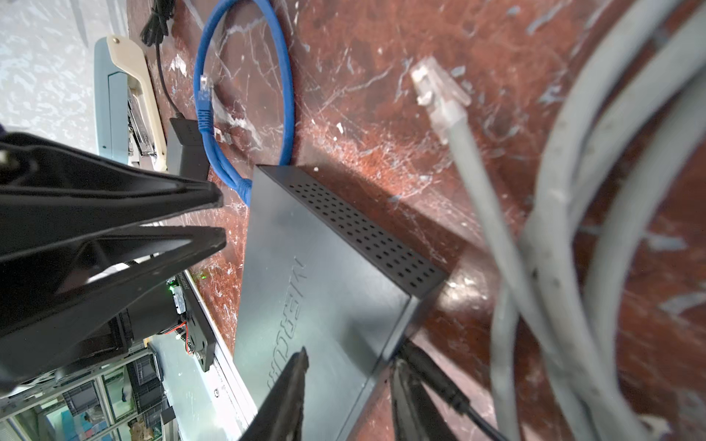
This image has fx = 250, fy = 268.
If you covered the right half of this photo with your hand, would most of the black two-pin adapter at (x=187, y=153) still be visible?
yes
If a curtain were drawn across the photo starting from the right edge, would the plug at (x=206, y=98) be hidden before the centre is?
no
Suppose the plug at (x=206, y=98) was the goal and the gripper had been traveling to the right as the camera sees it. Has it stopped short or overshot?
overshot
